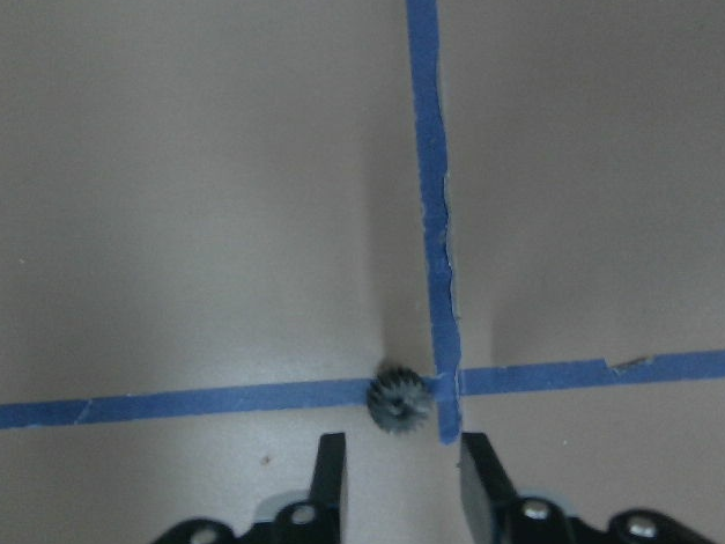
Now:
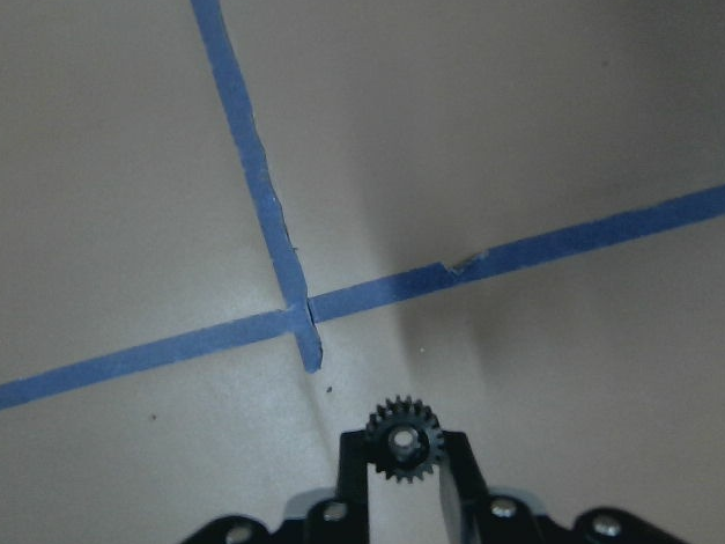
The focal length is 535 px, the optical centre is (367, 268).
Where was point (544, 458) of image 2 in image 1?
out of view
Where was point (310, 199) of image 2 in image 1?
[485, 271]
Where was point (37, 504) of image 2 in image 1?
[114, 527]
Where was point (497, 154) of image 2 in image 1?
[686, 265]
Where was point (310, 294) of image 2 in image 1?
[463, 366]
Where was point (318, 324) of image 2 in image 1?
[464, 397]
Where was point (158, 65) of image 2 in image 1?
[359, 106]
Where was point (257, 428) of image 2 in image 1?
[374, 490]
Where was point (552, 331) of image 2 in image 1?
[698, 447]
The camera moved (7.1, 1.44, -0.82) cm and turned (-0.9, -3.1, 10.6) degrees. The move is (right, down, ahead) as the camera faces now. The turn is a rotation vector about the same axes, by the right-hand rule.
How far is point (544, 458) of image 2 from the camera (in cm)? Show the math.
Match in image 1: out of view, so can't triangulate
Estimated depth ≈ 19.9 cm
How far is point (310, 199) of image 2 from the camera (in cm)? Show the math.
Match in image 1: (485, 271)
Lens distortion: small
Without the rotation = (485, 271) rotated by (0.9, 3.1, -10.6) degrees = (513, 238)
Shift in x = 513 − 310 = 203 px
Pixels from centre = 513 − 367 = 146 px
Depth = (focal length × move right − pixels from centre × move ahead) ÷ shift = (535 × 7.1 − 146 × (-0.82)) ÷ 203 = (3798.5 − (-119.72)) ÷ 203 = 3918.22 ÷ 203 = 19.3 cm
